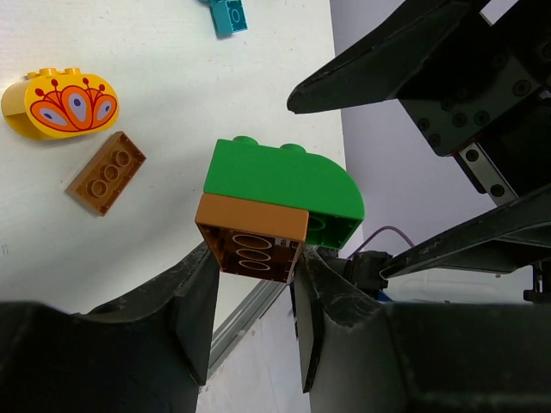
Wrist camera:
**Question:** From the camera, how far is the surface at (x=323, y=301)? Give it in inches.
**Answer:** 3.1

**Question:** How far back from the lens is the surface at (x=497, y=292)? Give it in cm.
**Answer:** 42.9

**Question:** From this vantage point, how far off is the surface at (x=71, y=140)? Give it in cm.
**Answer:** 24.8

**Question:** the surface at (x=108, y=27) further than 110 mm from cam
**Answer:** Yes

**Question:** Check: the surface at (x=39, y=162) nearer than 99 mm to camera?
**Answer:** No

